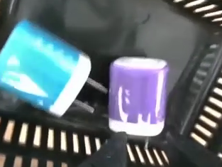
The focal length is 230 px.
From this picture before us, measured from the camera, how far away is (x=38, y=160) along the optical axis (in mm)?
121

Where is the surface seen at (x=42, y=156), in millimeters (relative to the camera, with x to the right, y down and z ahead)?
(-37, 39, 124)

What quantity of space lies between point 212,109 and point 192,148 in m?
0.083

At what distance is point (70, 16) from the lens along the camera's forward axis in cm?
12.9

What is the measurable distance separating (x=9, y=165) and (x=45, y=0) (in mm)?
84

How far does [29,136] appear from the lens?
0.430ft

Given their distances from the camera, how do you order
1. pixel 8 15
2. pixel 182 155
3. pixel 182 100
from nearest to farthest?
1. pixel 182 155
2. pixel 8 15
3. pixel 182 100

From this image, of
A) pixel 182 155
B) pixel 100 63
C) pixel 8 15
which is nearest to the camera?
pixel 182 155

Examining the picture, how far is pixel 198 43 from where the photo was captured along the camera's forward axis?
15.2 centimetres

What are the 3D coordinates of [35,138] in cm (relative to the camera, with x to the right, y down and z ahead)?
(-4.3, 3.1, 13.0)

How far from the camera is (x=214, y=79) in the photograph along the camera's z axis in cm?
15.8

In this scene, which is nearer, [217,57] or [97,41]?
[97,41]

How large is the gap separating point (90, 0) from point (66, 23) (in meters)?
0.018

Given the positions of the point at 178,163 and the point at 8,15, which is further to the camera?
the point at 8,15

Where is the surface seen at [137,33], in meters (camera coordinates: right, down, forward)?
(0.016, -0.030, 0.141)

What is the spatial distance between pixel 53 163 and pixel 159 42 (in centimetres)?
9.6

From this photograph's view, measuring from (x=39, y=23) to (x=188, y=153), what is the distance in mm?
99

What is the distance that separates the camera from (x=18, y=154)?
119mm

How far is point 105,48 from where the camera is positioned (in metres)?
0.139

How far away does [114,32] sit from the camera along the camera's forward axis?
137 mm

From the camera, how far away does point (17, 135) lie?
129mm

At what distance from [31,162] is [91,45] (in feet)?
0.234

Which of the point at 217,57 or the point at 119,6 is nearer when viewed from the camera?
the point at 119,6
